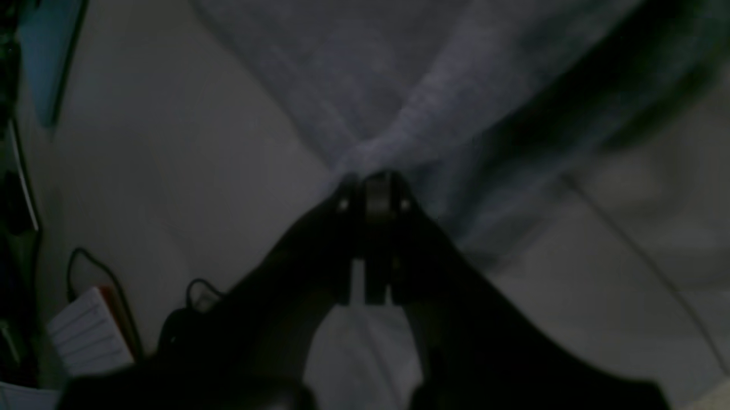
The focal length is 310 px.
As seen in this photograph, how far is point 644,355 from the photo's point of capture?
12.2 cm
